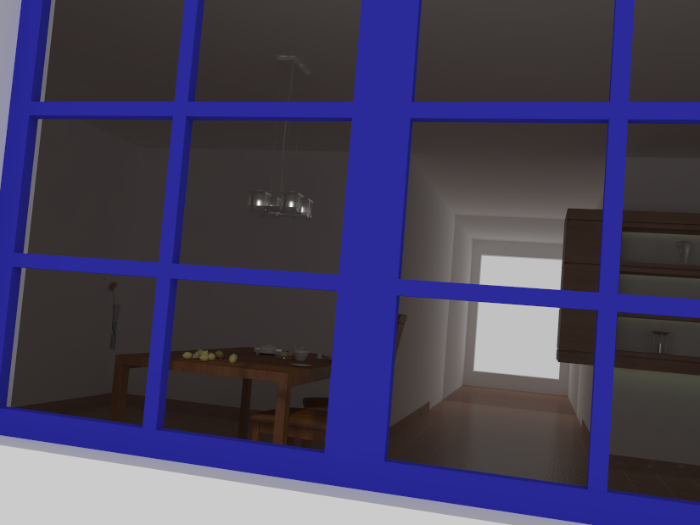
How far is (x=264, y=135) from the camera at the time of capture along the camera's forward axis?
6.41 m

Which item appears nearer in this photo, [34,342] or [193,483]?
[193,483]

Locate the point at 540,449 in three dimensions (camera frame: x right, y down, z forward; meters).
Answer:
(1.66, 1.63, 6.66)

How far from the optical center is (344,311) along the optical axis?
1425mm

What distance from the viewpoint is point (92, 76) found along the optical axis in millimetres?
5053

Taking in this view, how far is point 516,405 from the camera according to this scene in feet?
33.5

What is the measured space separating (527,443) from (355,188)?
19.7 feet

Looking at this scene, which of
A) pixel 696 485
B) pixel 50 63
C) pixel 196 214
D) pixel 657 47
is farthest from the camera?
pixel 196 214

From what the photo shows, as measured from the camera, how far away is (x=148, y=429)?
4.92ft

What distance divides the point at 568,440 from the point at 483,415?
5.17 feet

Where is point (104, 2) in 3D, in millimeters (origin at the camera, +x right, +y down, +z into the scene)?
(-1238, -1316, 3747)

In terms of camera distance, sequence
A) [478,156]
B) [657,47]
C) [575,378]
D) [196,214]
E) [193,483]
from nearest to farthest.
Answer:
[193,483]
[657,47]
[478,156]
[196,214]
[575,378]

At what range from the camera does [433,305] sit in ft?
28.5

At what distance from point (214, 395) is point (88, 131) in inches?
103

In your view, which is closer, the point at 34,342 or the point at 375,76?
the point at 375,76

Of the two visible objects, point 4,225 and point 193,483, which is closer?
point 193,483

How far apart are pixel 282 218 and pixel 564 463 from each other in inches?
125

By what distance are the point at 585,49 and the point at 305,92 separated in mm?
1892

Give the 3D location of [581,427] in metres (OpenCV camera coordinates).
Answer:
(2.58, 1.83, 8.51)

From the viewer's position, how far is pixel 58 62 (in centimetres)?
479

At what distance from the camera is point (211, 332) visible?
6985 mm

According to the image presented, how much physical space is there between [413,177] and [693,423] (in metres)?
3.05

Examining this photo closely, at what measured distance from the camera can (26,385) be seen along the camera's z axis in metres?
5.87
